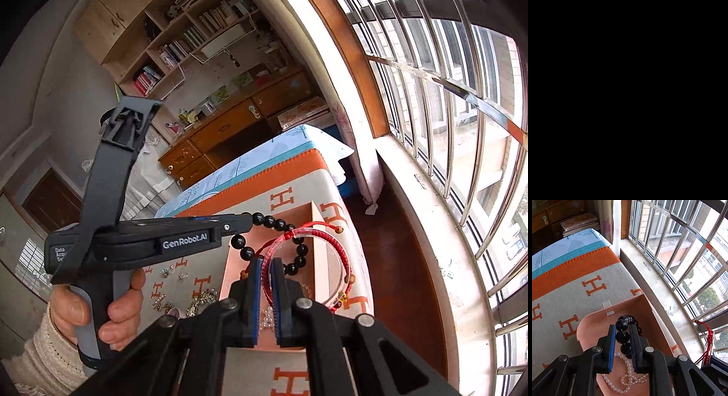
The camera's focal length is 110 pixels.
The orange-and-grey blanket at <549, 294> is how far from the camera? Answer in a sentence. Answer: The camera sees the orange-and-grey blanket at <549, 294> at a depth of 8.8 inches.
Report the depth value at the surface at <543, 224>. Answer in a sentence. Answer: From where the picture was taken, the surface at <543, 224> is about 21.5 inches away.
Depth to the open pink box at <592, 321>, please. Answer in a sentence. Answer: The open pink box at <592, 321> appears at a camera distance of 7.2 inches.
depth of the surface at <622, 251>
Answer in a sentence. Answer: From the lens, the surface at <622, 251> is about 31.8 inches away.
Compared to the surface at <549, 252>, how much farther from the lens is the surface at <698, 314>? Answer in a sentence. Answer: In this image, the surface at <698, 314> is behind the surface at <549, 252> by roughly 10.6 inches.
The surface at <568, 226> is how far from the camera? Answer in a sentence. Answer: The distance between the camera and the surface at <568, 226> comes out to 21.0 inches.
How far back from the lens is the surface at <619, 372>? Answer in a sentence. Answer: In camera coordinates, the surface at <619, 372> has a depth of 6.7 inches.
